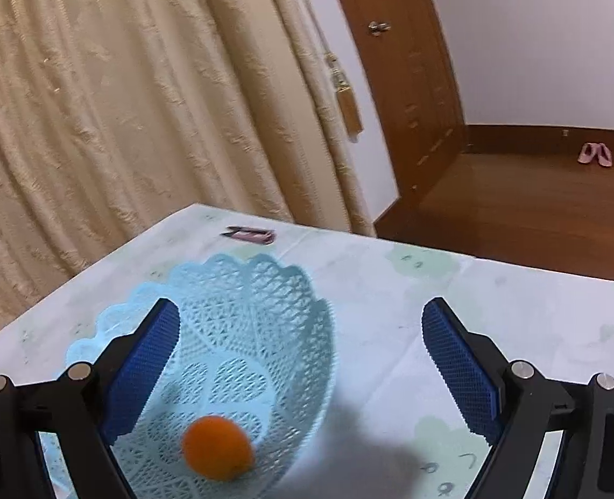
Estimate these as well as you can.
I wonder if the smaller orange seen at [217, 447] is further away from the camera than the point at [563, 291]. Return a boolean.
False
In terms of distance from the camera, by what margin does the point at [491, 36] exceed the point at [352, 98]?
The front-to-back separation from the point at [352, 98] back to the point at [491, 36] is 348 millimetres.
Estimate the camera's range to the point at [155, 440].
The point at [155, 440] has a depth from the camera of 184 millimetres.
